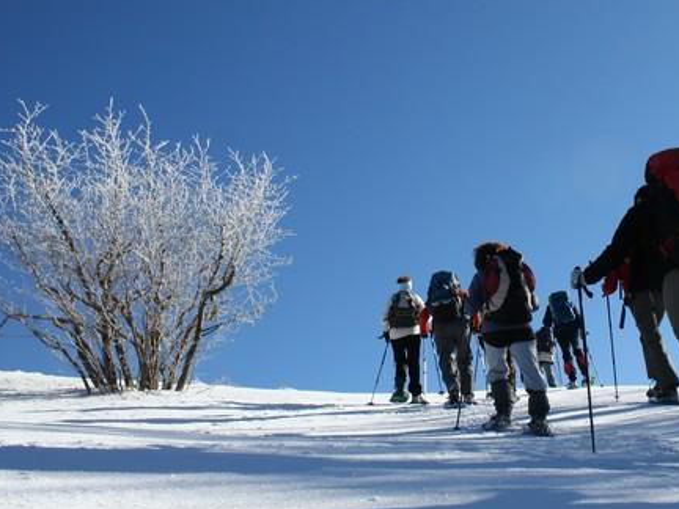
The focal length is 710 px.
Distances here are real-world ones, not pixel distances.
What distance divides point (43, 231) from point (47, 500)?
960 centimetres

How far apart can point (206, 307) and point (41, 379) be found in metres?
3.47

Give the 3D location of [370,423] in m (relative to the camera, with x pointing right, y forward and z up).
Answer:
(0.33, 7.63, -1.82)

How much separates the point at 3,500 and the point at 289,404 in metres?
8.34

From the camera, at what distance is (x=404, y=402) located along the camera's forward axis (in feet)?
34.8

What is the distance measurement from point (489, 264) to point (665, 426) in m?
1.98

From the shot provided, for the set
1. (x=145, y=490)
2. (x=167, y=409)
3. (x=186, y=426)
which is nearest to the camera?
(x=145, y=490)

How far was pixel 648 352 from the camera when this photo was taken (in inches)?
288

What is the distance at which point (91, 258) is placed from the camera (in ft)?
37.4

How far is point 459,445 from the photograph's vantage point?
15.8ft

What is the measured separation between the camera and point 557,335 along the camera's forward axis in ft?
45.0

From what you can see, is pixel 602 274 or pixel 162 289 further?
pixel 162 289

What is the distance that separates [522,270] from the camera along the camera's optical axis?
673cm

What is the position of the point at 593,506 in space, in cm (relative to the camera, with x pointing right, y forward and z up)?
(93, 259, -93)

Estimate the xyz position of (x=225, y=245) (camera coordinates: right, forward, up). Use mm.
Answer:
(-1950, 12239, 147)

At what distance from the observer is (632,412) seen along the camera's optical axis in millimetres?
6842

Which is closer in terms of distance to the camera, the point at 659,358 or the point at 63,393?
the point at 659,358

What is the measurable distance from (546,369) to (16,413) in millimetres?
10224

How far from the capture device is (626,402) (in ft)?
25.4

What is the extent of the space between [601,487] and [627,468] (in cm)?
81

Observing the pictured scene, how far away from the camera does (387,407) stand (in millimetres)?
9721

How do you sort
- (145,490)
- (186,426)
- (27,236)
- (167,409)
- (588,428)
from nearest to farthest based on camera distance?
(145,490) → (588,428) → (186,426) → (167,409) → (27,236)
